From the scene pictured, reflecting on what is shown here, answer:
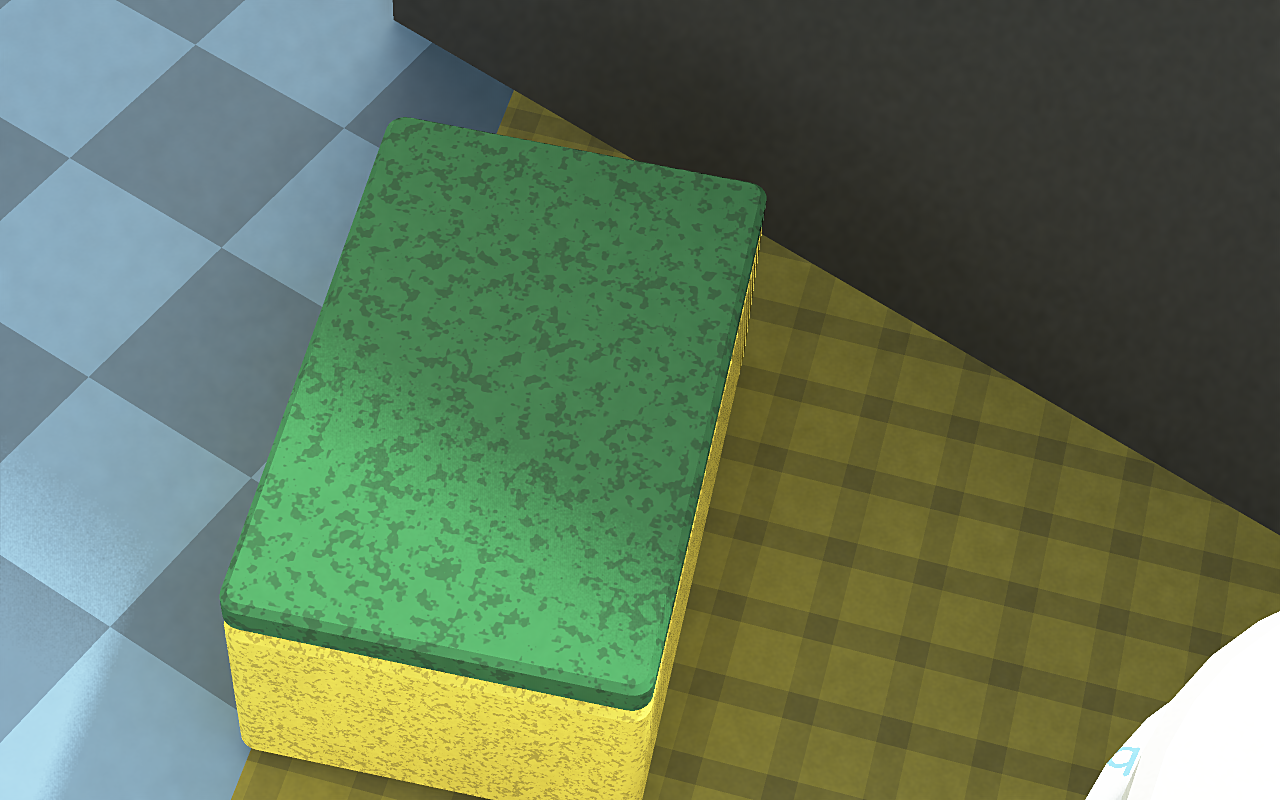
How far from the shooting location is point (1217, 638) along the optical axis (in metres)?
0.38

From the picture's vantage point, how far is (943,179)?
0.38 m

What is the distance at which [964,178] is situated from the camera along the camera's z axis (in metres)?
0.38

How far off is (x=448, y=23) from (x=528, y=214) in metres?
0.08

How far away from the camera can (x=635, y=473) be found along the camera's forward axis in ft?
1.11

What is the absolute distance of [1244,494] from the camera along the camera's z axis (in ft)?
1.26

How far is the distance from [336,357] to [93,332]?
0.221 ft

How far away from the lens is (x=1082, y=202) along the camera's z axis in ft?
1.19

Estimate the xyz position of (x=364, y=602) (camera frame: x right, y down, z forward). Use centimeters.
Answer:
(-3.6, 2.6, 32.4)

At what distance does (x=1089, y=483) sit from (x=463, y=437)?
10.7 cm

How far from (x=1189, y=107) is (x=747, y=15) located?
0.07m

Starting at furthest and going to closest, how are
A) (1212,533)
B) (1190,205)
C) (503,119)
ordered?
1. (503,119)
2. (1212,533)
3. (1190,205)

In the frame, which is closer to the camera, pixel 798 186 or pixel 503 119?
pixel 798 186

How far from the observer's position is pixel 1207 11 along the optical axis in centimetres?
32.5

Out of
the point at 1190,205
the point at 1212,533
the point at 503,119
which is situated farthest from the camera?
the point at 503,119

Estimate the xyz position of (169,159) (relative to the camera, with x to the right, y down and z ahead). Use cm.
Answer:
(-7.9, -4.0, 41.9)

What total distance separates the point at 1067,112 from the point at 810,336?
2.67 inches

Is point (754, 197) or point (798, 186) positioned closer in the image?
point (754, 197)

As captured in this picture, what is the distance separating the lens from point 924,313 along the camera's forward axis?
0.40 metres

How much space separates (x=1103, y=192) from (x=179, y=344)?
14.6 cm

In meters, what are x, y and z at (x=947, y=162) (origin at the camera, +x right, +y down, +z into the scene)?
(0.046, -0.036, 0.376)

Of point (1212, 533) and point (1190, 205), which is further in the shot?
point (1212, 533)

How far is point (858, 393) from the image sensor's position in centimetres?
39.8
